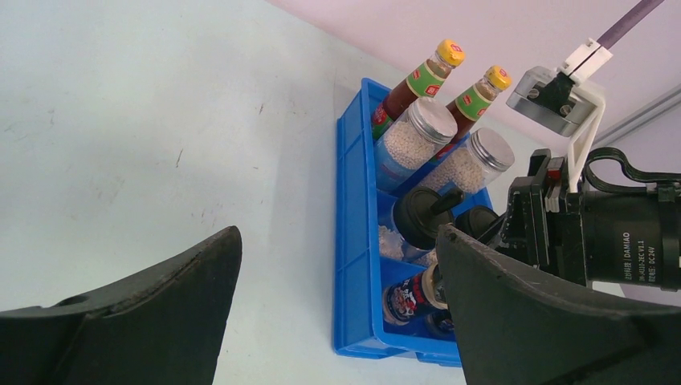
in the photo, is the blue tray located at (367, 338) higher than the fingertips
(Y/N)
N
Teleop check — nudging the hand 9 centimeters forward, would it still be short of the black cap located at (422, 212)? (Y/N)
Y
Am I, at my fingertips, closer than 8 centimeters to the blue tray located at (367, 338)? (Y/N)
N
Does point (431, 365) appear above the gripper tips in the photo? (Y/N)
N
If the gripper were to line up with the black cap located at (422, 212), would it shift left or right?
right
